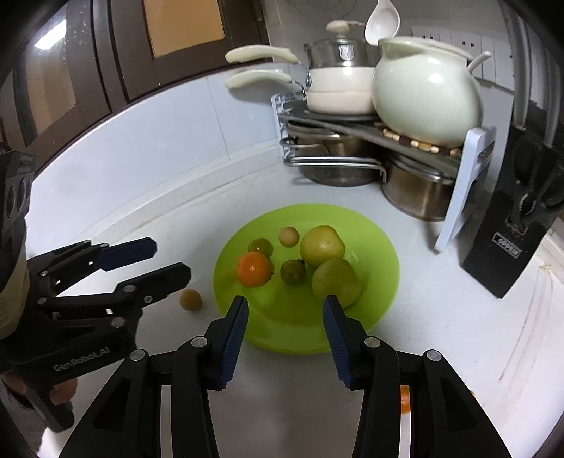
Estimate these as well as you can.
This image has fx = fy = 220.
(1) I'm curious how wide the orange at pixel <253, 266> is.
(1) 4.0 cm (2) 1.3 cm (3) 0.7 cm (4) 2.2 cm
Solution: 1
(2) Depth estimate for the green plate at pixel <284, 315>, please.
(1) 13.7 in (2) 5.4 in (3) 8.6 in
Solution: 3
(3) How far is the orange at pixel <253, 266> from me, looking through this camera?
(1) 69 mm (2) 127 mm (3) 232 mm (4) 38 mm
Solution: 3
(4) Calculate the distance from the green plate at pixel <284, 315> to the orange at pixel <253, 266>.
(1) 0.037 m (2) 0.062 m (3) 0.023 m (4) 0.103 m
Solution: 2
